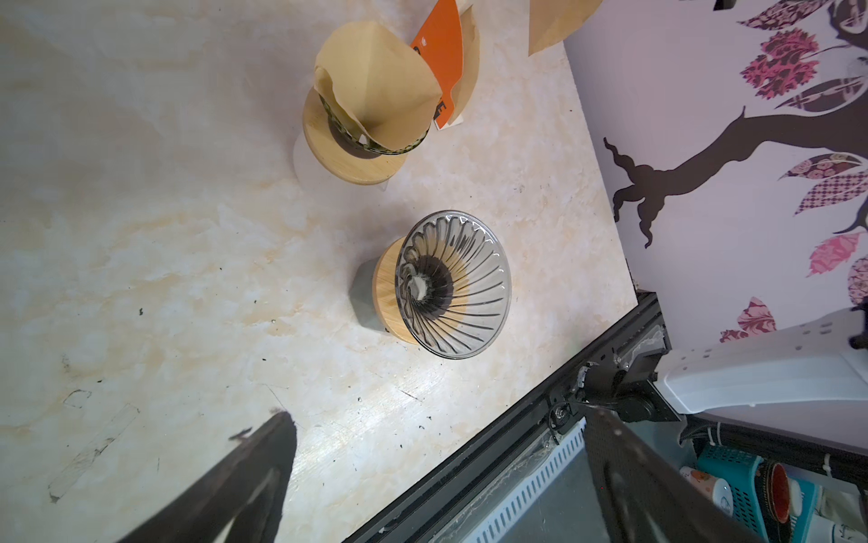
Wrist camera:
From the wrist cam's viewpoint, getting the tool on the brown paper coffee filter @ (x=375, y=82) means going up.
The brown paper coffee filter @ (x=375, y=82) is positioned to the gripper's left.
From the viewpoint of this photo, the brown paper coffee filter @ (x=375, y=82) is 270mm away.
